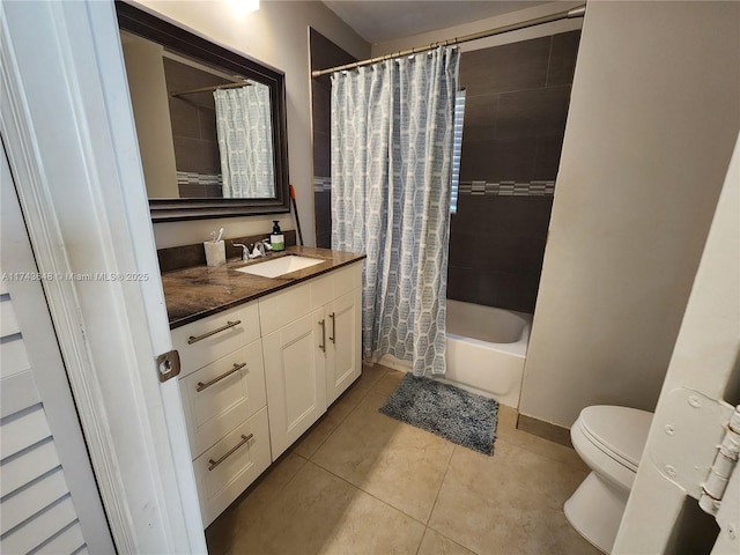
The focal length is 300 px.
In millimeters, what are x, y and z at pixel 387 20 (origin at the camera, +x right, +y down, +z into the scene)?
(125, -1791, 2102)

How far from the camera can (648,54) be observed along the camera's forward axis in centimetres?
114

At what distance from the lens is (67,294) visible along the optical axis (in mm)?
461

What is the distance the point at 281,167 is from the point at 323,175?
1.31 feet

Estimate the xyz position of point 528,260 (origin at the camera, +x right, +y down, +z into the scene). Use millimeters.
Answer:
(1215, -128, 2307)

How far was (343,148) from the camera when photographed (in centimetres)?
197

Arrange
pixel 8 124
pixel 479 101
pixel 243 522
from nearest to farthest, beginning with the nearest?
pixel 8 124 < pixel 243 522 < pixel 479 101

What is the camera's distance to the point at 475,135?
2.30m

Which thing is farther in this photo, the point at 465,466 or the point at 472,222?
the point at 472,222

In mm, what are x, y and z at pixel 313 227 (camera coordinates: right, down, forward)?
(-399, -358, 2146)

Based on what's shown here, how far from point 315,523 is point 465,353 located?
46.8 inches

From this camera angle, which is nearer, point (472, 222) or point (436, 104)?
point (436, 104)

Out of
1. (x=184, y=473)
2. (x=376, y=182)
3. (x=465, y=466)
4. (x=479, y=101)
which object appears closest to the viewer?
(x=184, y=473)

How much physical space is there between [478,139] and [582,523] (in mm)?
2304

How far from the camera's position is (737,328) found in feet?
0.81

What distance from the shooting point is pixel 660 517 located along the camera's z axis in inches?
12.0

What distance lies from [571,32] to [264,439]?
2.86m

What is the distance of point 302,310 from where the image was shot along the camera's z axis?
1341 mm

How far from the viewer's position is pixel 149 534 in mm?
627

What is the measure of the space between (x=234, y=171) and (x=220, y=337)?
95cm

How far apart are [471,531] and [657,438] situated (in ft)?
3.95

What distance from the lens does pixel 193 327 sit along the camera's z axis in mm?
905

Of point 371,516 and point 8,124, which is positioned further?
point 371,516
